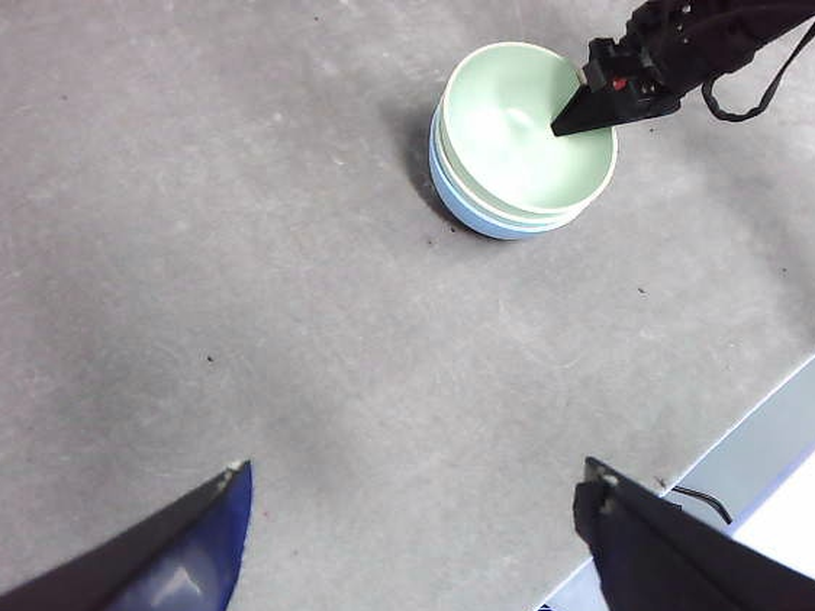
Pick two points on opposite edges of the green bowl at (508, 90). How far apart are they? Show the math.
True size ≈ 13.7 cm
Opposite edges: (475, 53), (568, 209)
Size in the image = √((568 - 475)² + (209 - 53)²) = 182 px
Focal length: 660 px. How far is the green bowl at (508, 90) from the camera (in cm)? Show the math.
Depth = focal length × true size / size in the image = 660 × 13.7 / 182 = 49.7 cm
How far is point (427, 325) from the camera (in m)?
0.495
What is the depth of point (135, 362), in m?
0.430
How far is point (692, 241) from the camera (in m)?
0.602
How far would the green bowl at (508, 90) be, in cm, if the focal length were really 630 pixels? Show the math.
Depth = focal length × true size / size in the image = 630 × 13.7 / 182 = 47.4 cm
